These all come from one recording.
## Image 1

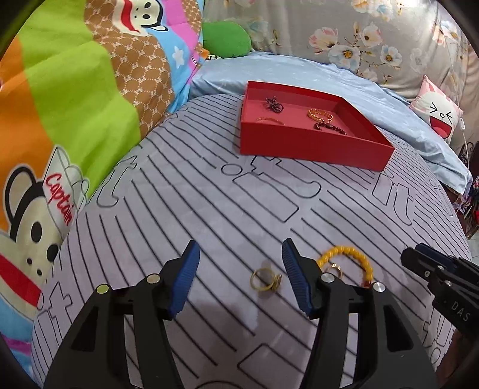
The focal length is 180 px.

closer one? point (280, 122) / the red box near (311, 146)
The red box near (311, 146)
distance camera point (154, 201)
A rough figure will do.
About 183 millimeters
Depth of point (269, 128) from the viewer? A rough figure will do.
About 210 millimeters
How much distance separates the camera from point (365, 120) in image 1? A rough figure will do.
About 276 millimeters
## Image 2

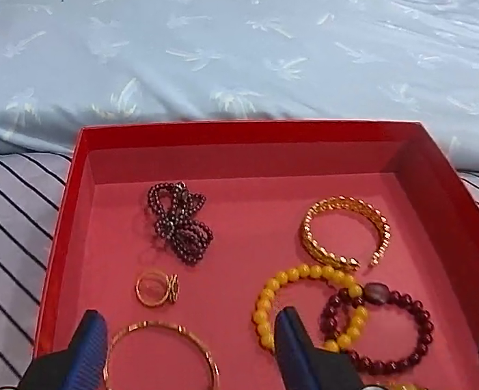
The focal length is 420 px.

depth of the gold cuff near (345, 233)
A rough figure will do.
About 267 millimeters
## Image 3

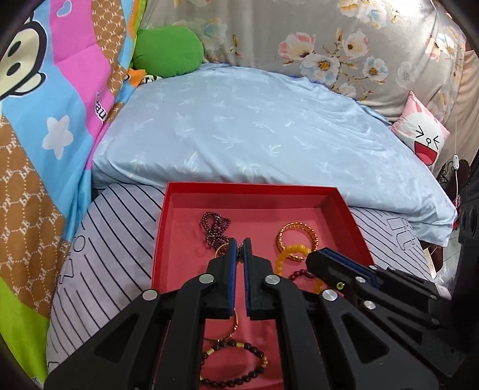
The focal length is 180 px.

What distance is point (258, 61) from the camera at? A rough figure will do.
About 752 millimeters
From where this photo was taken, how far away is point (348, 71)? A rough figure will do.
About 704 millimeters
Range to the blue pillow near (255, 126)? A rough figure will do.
About 363 millimeters
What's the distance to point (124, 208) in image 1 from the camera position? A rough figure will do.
About 174 millimeters
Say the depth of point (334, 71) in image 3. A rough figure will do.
About 731 millimeters
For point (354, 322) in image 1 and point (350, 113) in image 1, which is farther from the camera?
Point (350, 113) in image 1
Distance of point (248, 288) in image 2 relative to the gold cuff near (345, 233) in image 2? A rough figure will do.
About 77 millimeters
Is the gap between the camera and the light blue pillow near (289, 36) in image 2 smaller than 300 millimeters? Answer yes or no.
No
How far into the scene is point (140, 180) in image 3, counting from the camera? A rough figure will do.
About 257 millimeters
